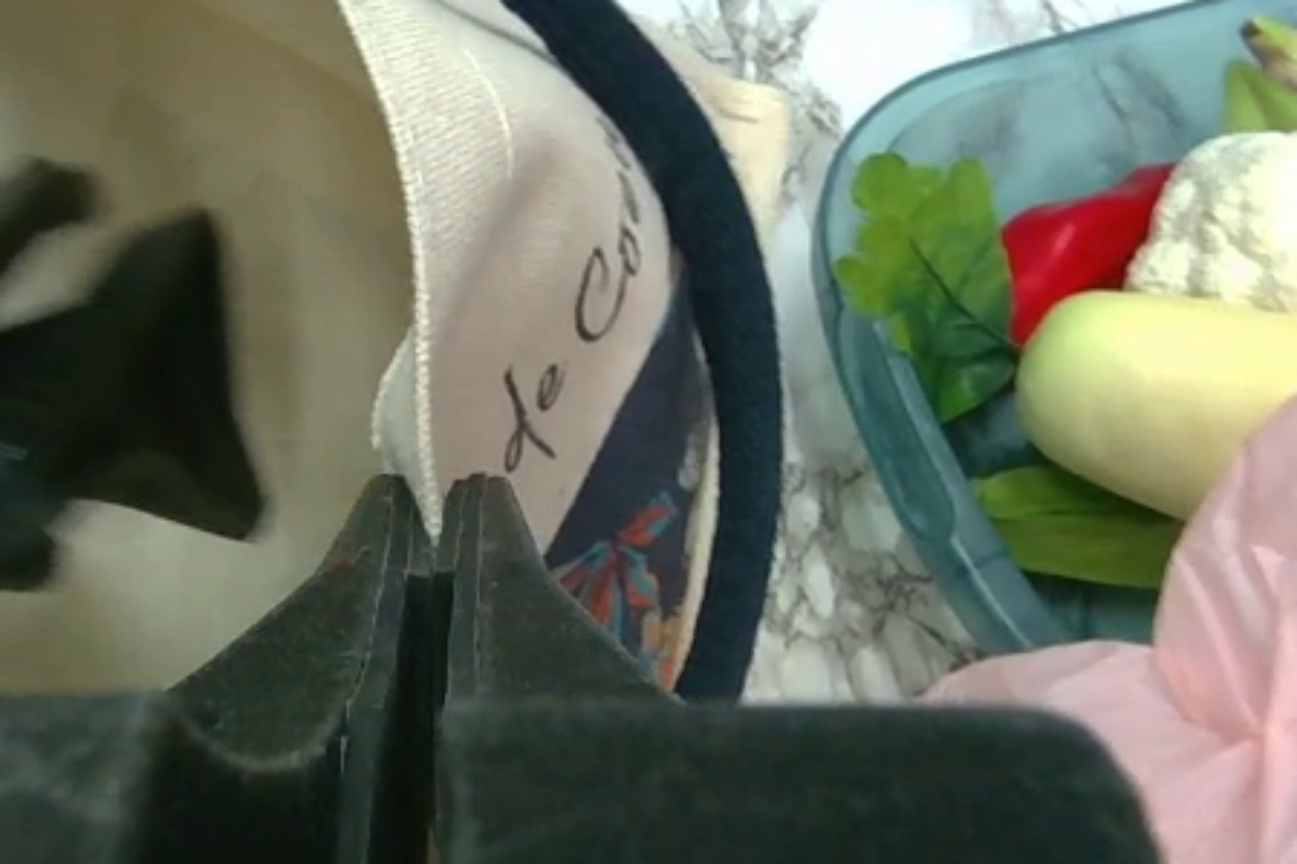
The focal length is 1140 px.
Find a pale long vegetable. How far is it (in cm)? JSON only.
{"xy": [1145, 391], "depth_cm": 33.2}
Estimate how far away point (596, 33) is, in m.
0.171
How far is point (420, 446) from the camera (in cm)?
13.1
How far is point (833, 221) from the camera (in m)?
0.381
